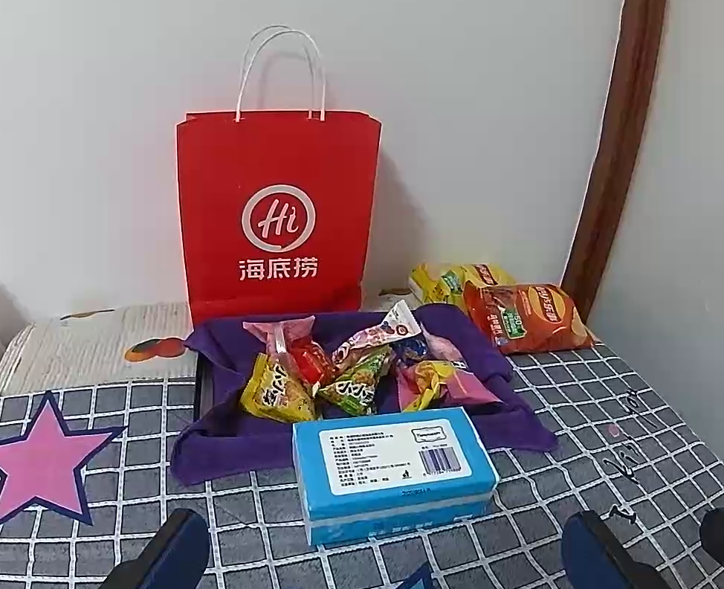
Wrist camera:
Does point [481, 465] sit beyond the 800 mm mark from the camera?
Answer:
no
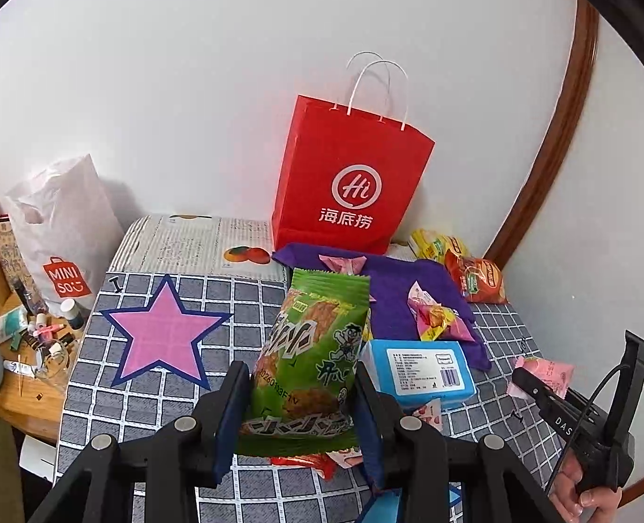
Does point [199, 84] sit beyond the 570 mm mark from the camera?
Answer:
no
